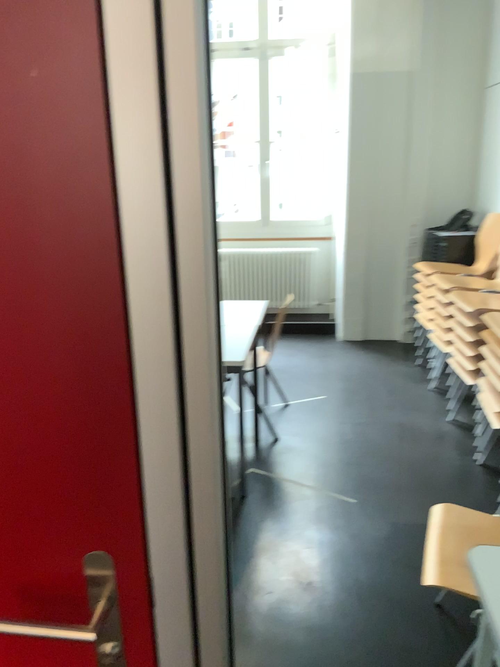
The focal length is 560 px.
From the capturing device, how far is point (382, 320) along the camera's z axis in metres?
2.28

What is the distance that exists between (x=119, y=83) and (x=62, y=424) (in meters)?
0.39

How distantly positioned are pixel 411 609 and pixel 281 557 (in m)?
0.55

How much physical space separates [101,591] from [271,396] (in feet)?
3.23

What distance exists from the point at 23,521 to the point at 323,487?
2.20 metres

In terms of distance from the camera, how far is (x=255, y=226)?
1613mm

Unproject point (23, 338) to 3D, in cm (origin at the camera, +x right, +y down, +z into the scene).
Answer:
(-26, 1, 64)

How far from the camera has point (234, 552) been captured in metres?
2.34

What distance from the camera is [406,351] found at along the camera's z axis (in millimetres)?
2275

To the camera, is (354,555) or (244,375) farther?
(354,555)

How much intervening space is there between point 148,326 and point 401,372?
6.02 feet

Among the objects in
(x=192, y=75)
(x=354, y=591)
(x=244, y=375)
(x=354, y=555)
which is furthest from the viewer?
(x=354, y=555)

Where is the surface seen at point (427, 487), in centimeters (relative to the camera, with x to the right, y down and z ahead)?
(84, 76, 262)

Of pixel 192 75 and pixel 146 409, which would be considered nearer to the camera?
pixel 192 75

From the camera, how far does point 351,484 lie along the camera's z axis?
109 inches

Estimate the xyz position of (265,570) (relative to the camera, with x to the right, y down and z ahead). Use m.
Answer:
(0.07, 1.00, 2.28)

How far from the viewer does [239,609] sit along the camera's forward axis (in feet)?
6.89

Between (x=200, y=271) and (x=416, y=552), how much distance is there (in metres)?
2.17

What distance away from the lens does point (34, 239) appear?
0.60m

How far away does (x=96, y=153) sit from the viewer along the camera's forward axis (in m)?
0.57

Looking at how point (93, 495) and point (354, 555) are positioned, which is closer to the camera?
point (93, 495)

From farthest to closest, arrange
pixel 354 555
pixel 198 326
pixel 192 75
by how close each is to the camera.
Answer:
1. pixel 354 555
2. pixel 198 326
3. pixel 192 75

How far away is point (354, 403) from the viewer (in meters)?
2.31
